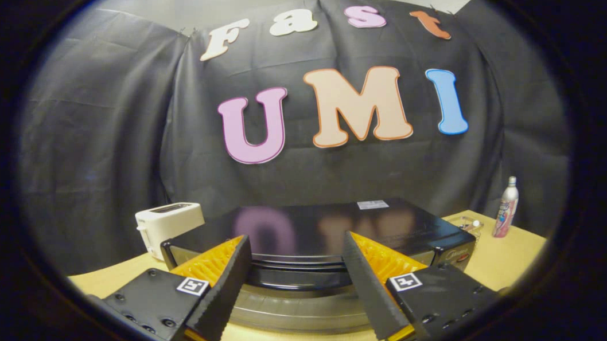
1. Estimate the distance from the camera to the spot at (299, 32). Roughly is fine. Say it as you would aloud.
Sixty-one centimetres
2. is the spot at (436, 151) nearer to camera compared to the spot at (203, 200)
Yes
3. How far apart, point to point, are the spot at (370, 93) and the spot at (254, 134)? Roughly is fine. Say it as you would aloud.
Forty-five centimetres
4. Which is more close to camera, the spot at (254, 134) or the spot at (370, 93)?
The spot at (370, 93)
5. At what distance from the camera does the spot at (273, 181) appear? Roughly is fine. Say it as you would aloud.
Sixty-five centimetres
